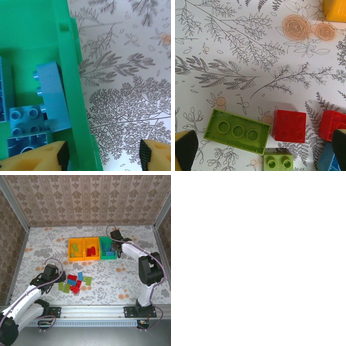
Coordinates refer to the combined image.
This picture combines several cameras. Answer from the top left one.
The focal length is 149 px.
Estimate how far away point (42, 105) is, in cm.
13.7
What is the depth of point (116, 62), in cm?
17.7
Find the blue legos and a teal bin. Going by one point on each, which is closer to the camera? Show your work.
Blue legos: at (27, 117), depth: about 14.0 cm
Teal bin: at (71, 75), depth: about 8.9 cm
Depths: 8.9 < 14.0
Closer: teal bin
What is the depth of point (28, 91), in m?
0.16
